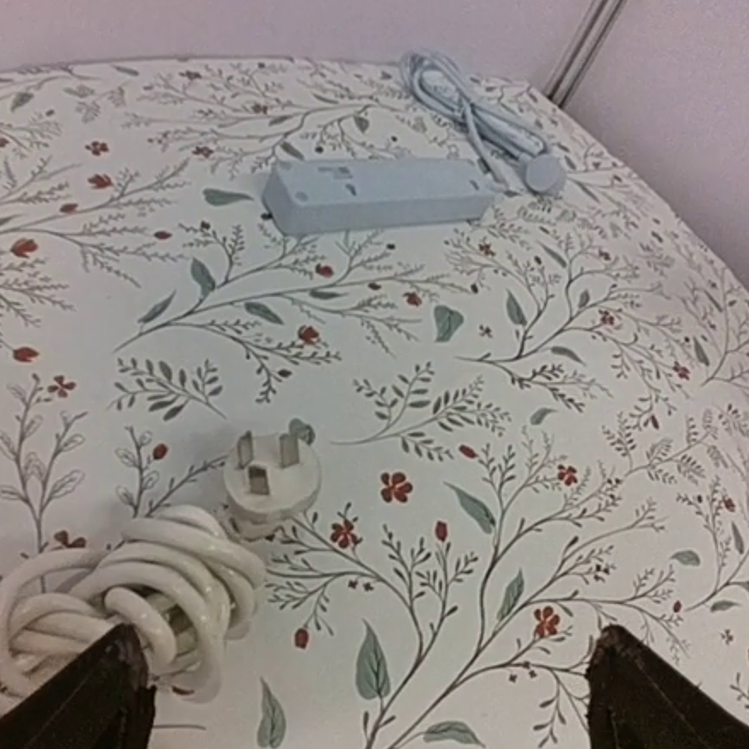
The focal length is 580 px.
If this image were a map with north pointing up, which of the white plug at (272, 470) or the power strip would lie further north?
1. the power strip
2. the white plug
1. the power strip
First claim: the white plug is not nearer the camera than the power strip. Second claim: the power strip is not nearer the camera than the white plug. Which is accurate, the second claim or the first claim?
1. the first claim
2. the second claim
2. the second claim
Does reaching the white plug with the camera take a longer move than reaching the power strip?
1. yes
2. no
2. no
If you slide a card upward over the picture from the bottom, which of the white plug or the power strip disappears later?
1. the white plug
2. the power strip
2. the power strip
